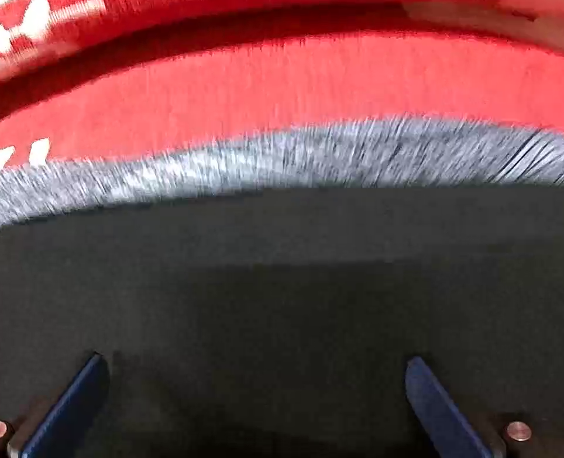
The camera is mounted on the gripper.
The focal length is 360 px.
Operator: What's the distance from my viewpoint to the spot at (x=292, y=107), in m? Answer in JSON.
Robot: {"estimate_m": 0.174}
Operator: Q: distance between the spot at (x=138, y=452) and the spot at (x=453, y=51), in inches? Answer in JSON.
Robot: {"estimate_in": 10.0}
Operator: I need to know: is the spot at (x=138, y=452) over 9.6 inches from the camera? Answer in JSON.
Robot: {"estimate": false}
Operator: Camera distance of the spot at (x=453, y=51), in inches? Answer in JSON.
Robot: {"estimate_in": 7.3}
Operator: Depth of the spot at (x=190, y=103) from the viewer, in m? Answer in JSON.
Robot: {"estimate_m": 0.178}
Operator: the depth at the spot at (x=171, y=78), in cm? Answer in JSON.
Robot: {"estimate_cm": 18.4}
